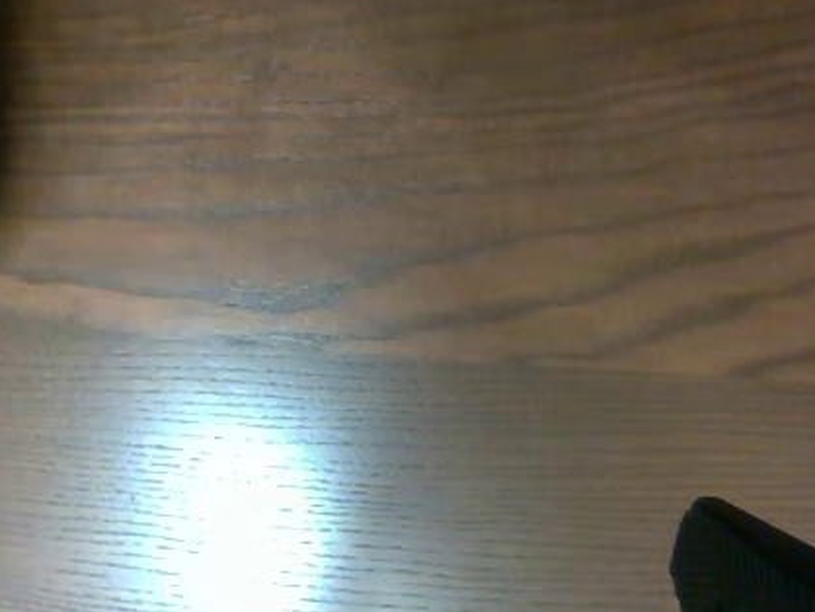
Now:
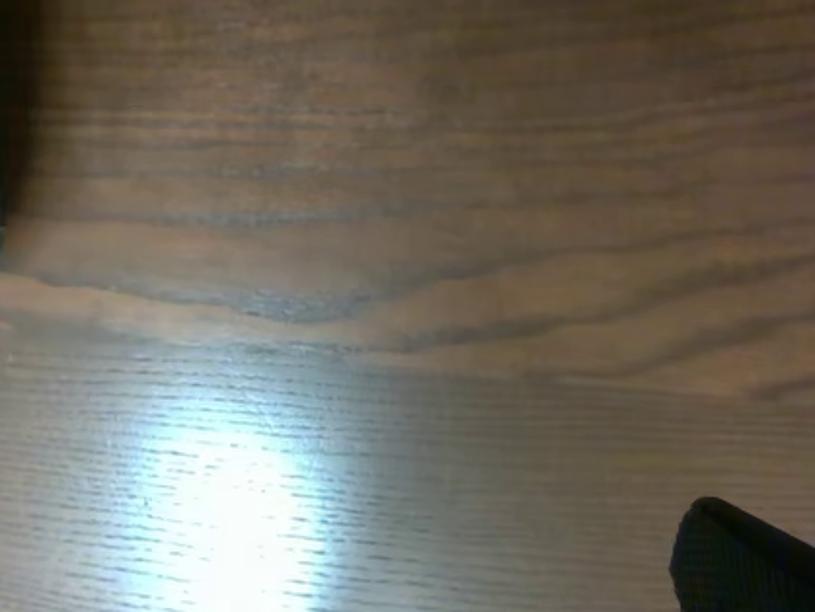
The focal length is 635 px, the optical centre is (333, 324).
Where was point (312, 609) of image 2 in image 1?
[301, 599]
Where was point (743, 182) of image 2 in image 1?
[715, 159]
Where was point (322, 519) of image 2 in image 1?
[308, 509]
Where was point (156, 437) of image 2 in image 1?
[141, 432]
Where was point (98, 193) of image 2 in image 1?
[74, 190]
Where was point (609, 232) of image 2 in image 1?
[582, 214]
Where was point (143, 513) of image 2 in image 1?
[130, 508]
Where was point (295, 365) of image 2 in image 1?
[275, 356]
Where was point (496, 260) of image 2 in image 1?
[470, 244]
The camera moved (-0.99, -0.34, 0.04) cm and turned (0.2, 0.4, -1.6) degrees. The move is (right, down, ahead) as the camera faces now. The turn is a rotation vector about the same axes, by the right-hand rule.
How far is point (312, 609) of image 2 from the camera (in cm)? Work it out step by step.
Same point in image 1: (301, 599)
Lens distortion: small
Corrected for the turn = (301, 599) rotated by (-0.2, -0.4, 1.6) degrees = (289, 601)
Shift in x = 289 - 312 = -23 px
Pixels from centre = 289 - 333 = -44 px
Depth = (focal length × move right - pixels from centre × move ahead) / shift = (635 × (-0.99) - (-44) × 0.04) / (-23) = (-628.65 - (-1.76)) / (-23) = -626.89 / (-23) = 27.3 cm
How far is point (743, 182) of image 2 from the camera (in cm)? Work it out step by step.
Same point in image 1: (715, 159)
Lens distortion: small
Corrected for the turn = (715, 159) rotated by (-0.2, -0.4, 1.6) degrees = (713, 173)
Shift in x = 713 - 743 = -30 px
Pixels from centre = 713 - 333 = 380 px
Depth = (focal length × move right - pixels from centre × move ahead) / shift = (635 × (-0.99) - 380 × 0.04) / (-30) = (-628.65 - 15.2) / (-30) = -643.85 / (-30) = 21.5 cm
